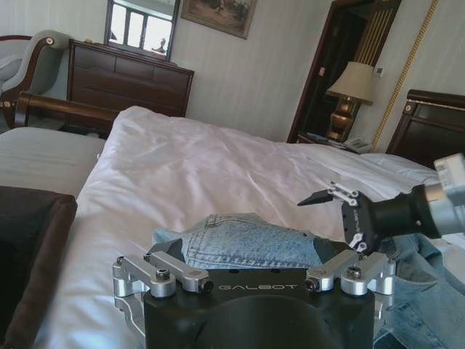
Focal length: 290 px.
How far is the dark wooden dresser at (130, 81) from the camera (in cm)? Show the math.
Actual size ≈ 114.4 cm
Edges: (69, 69), (188, 94)
Size in pixels = √((188 - 69)² + (94 - 69)²) = 122 px
Distance from the camera = focal length · actual size / size in pixels = 290 · 114.4 / 122 = 271.9 cm
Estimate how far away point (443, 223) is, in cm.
33.2
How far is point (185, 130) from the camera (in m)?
1.38
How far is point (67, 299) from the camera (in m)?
0.33
